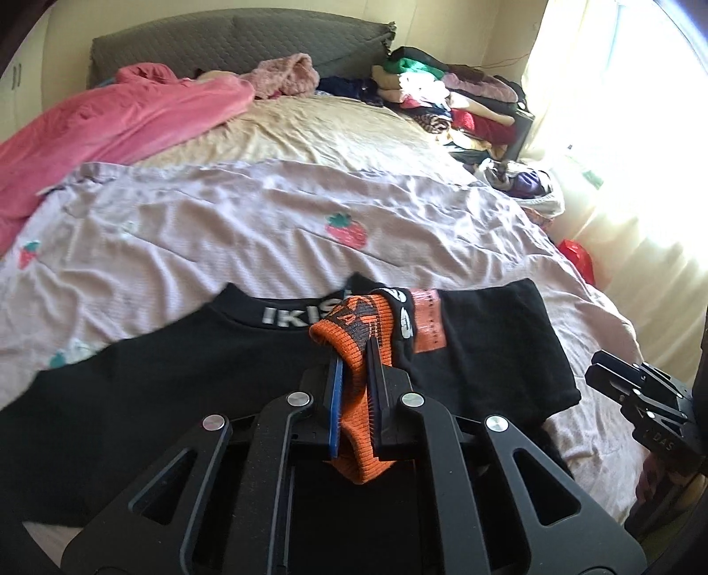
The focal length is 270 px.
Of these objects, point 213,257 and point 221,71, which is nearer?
point 213,257

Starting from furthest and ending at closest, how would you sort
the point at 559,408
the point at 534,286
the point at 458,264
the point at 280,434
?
the point at 458,264, the point at 534,286, the point at 559,408, the point at 280,434

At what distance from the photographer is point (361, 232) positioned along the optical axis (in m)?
0.363

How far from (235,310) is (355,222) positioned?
8.38 inches

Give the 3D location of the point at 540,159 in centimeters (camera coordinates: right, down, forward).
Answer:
(117.8, -77.6, 129.6)

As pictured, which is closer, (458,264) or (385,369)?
(385,369)

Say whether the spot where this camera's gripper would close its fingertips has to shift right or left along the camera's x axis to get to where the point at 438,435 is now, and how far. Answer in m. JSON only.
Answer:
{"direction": "right", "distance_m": 0.022}

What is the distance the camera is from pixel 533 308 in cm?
22.7

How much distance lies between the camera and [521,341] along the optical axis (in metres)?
0.210

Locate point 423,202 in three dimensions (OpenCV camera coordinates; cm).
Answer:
(13.2, -15.1, 48.8)

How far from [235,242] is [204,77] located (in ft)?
5.163

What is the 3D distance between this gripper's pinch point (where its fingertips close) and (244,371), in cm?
11.4

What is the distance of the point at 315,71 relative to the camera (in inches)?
47.36

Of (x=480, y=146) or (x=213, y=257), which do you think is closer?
(x=213, y=257)

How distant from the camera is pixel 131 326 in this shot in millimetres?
198

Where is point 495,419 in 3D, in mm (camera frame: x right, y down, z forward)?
(41, 40, 64)

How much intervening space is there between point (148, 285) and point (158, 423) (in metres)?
0.151

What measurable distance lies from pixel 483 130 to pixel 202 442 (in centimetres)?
182.0

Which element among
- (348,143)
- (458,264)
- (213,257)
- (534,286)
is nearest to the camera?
(534,286)

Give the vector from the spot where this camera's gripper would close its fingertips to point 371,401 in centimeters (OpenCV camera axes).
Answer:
(0.6, 0.2, -5.1)

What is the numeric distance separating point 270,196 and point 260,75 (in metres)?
1.186

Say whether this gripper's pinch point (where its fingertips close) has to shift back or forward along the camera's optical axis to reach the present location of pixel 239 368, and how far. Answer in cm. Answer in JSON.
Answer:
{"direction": "forward", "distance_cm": 6.7}

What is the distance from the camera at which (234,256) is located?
28.7 cm

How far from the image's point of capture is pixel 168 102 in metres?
0.514

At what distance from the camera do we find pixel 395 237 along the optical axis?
1.198 feet

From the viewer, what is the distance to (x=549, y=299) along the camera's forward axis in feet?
1.182

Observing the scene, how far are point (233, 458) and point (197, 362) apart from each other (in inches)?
6.34
